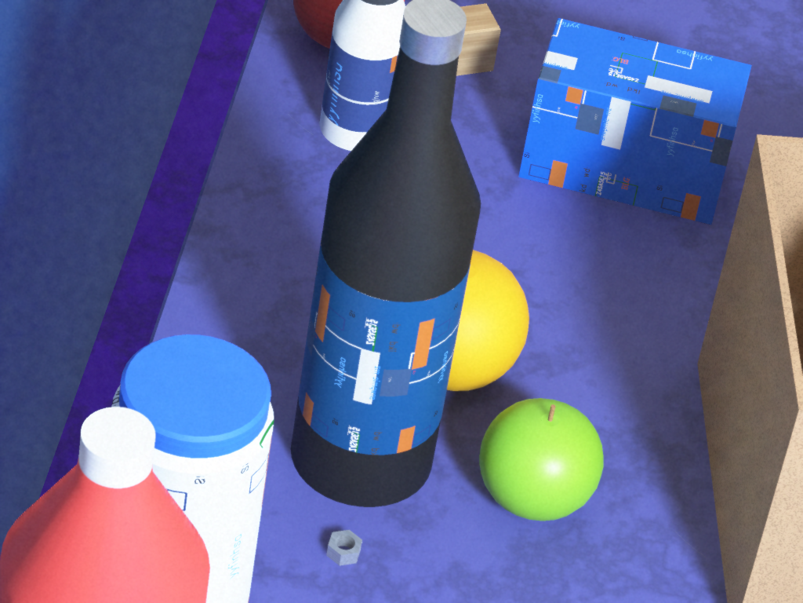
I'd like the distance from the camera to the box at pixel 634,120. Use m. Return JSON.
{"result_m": 1.95}

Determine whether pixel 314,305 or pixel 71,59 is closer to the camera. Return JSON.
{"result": "pixel 314,305"}

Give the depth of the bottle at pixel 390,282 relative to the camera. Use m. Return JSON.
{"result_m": 1.69}

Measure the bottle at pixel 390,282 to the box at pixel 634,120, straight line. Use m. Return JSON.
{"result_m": 0.31}

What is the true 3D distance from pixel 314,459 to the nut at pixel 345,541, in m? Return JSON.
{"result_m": 0.05}

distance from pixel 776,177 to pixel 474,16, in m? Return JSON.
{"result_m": 0.31}

